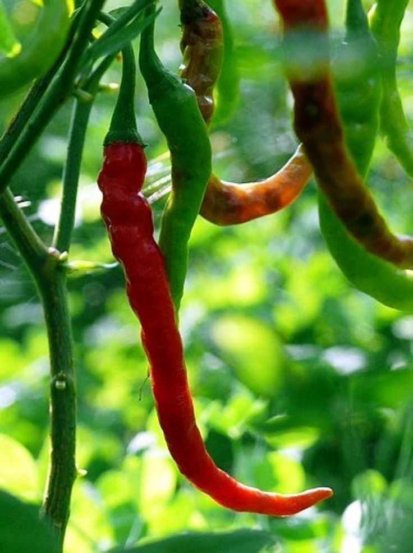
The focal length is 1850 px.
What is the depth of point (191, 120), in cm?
52.7
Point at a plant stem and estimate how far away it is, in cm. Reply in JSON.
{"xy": [60, 400], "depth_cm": 57.0}
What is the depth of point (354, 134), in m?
0.548
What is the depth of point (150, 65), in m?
0.537
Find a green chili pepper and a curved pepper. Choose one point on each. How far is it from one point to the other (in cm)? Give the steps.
Green chili pepper: pixel (182, 157), depth: about 52.9 cm
Curved pepper: pixel (165, 329), depth: about 53.9 cm
Difference across the image: about 5.0 cm
Depth difference = 53.9 - 52.9 = 1.0 cm
Straight-line distance = sqrt(difference across the image^2 + depth difference^2) = sqrt(5.0^2 + 1.0^2) = 5.1 cm
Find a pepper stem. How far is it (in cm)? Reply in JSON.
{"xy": [124, 98], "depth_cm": 54.8}
